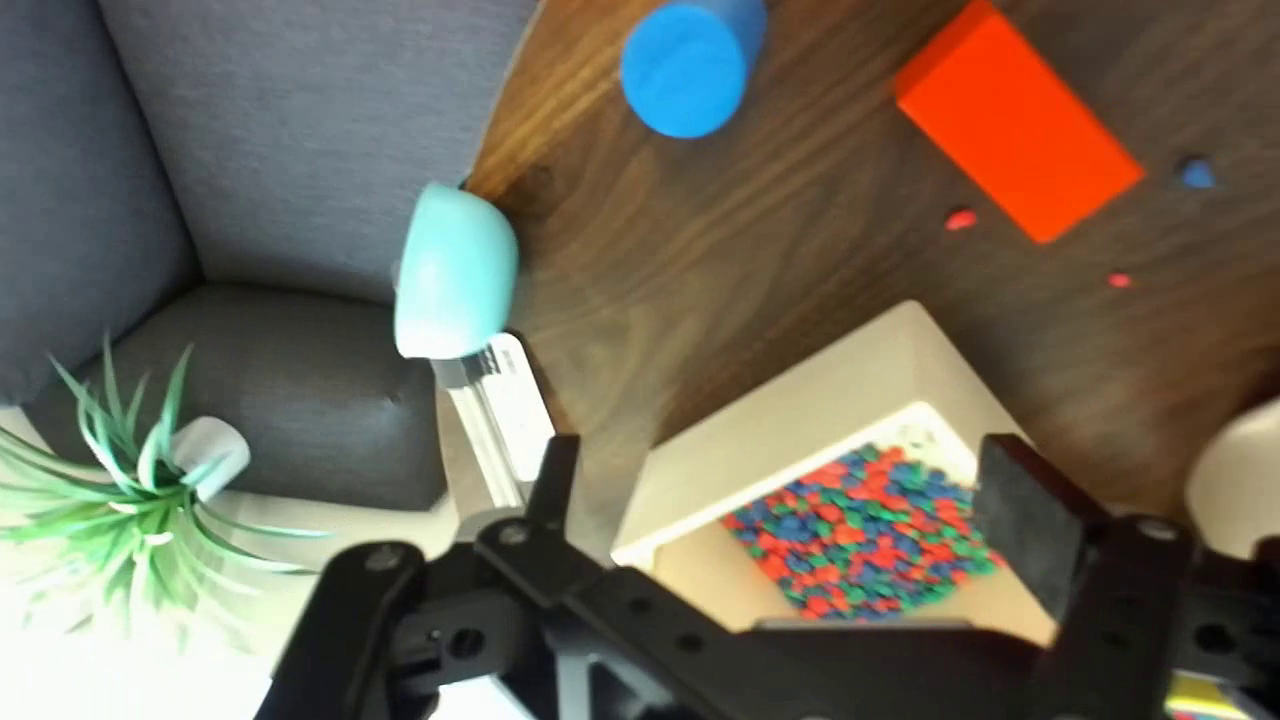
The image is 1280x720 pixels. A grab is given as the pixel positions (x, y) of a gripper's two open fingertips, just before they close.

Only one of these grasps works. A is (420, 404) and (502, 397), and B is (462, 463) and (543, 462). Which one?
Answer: B

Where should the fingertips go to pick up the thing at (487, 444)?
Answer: [[469, 466], [534, 461]]

